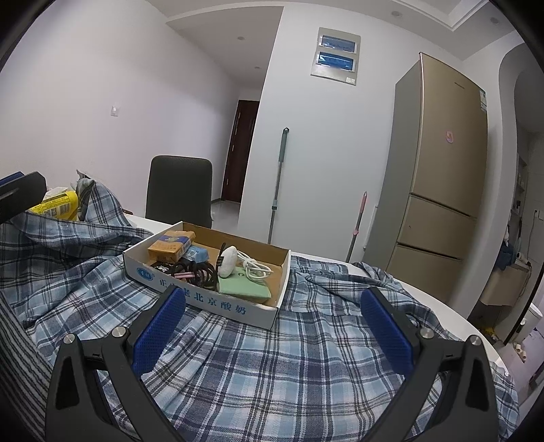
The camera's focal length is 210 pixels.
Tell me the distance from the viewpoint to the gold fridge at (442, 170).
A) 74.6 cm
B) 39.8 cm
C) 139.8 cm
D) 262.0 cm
A

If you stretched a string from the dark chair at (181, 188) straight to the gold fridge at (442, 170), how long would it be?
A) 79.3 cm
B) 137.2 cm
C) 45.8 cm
B

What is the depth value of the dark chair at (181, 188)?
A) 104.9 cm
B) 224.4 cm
A

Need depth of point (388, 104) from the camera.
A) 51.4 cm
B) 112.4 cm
B

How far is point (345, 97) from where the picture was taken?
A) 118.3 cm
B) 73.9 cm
A

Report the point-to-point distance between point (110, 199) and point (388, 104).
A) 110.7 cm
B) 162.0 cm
B

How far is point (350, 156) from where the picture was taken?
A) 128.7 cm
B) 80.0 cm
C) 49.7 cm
A

